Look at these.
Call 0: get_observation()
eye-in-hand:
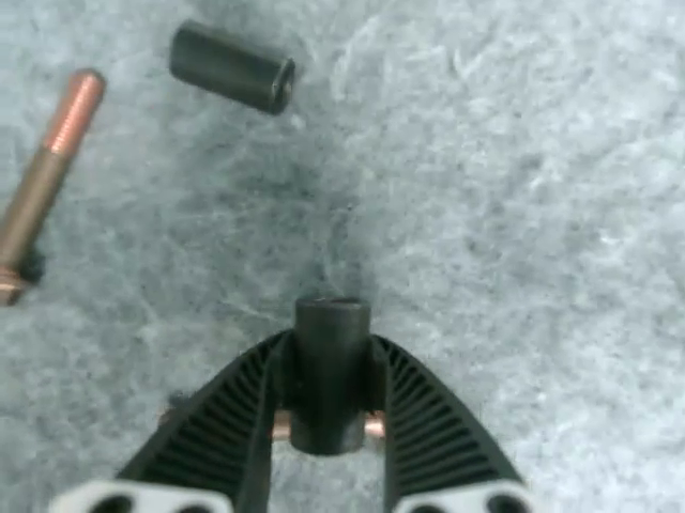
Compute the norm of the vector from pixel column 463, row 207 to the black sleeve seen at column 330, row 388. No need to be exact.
69 mm.
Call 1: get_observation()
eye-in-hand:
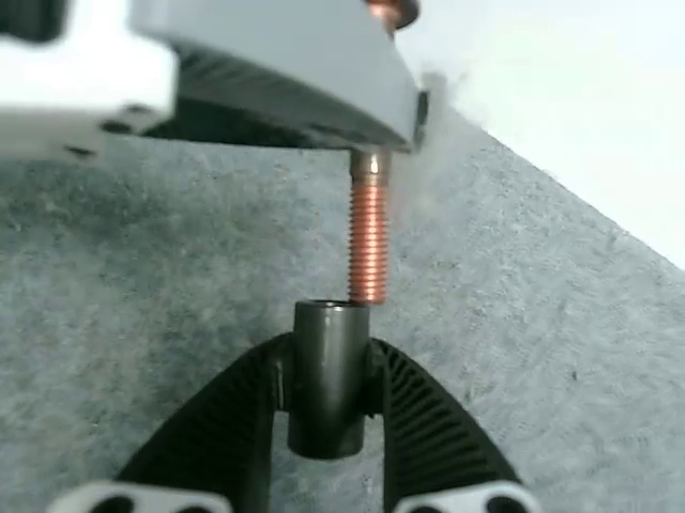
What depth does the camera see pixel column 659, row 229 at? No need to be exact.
414 mm.
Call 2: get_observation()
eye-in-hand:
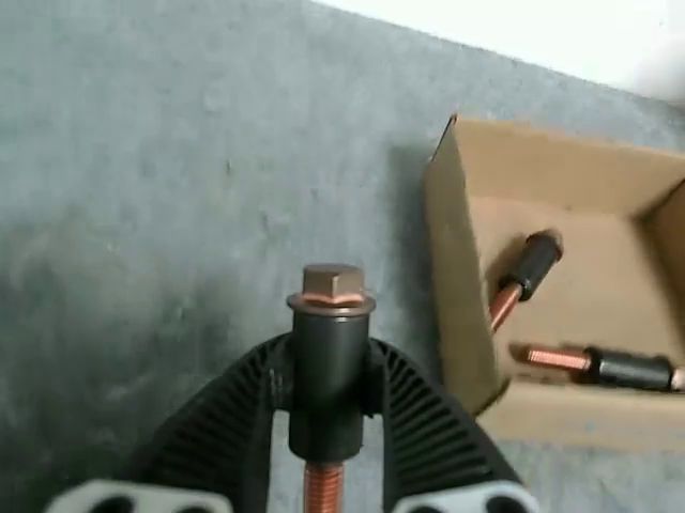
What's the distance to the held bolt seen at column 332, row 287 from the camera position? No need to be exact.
112 mm.
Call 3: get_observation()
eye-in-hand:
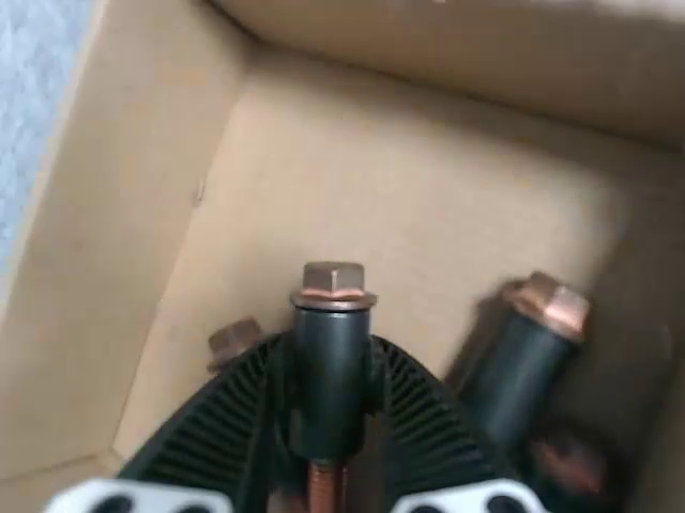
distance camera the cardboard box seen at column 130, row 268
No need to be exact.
155 mm.
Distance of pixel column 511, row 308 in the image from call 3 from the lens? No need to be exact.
116 mm.
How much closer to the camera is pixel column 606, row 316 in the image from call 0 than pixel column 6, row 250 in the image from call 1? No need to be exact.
86 mm.
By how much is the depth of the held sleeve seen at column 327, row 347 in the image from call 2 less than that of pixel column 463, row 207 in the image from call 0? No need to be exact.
35 mm.
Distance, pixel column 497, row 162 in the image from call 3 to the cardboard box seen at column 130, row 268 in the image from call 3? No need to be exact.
117 mm.
